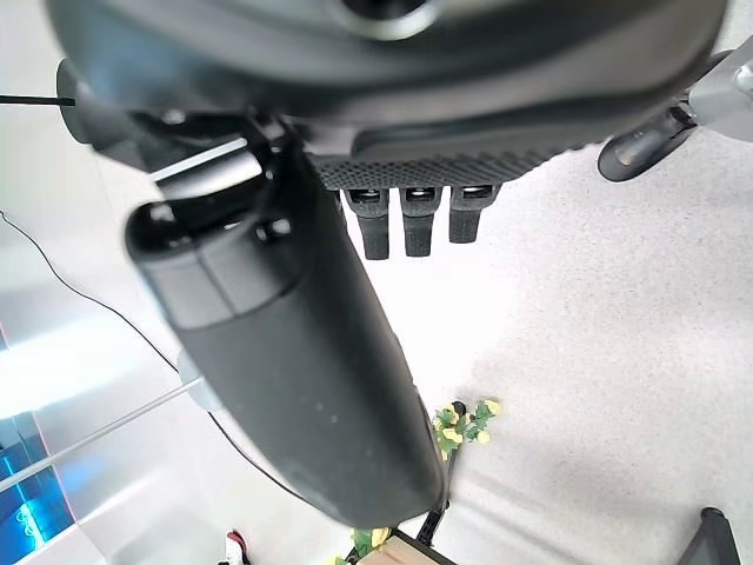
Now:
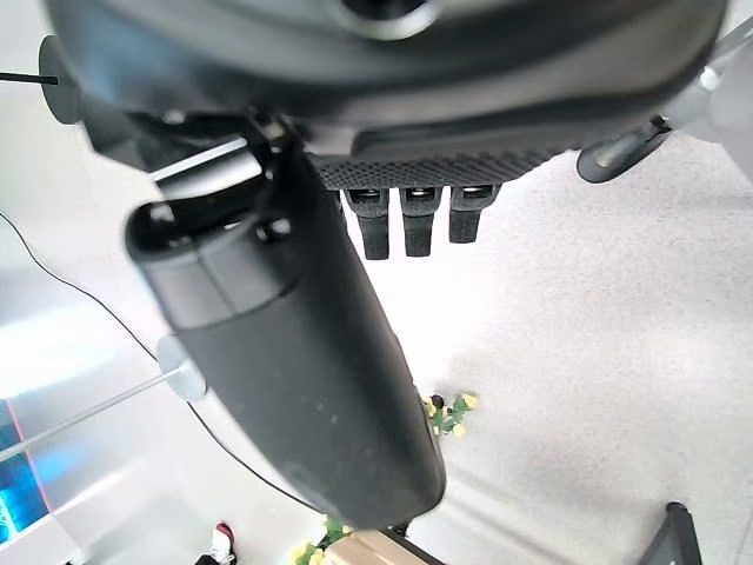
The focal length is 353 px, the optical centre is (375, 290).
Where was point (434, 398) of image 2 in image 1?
[456, 405]
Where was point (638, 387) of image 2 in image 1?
[669, 390]
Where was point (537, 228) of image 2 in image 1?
[558, 230]
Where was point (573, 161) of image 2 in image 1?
[593, 160]
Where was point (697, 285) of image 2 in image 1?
[728, 283]
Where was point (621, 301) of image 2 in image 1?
[649, 302]
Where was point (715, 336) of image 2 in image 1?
[749, 335]
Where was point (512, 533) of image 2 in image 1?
[540, 541]
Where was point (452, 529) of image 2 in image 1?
[478, 537]
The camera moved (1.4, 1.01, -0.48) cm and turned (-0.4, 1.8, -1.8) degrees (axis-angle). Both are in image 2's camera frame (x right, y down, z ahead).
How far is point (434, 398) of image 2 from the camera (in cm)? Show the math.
In image 1: (456, 405)
Lens distortion: small
Corrected for the turn = (456, 405) rotated by (0.4, -1.8, 1.8) degrees = (441, 404)
Disparity in x = 441 - 434 = 7 px, too small to triangulate
Depth by eye: about 78.2 cm
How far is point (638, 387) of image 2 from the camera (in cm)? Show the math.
In image 1: (669, 390)
Lens distortion: small
Corrected for the turn = (669, 390) rotated by (0.4, -1.8, 1.8) degrees = (647, 394)
Disparity in x = 647 - 638 = 9 px, too small to triangulate
Depth by eye: about 61.3 cm
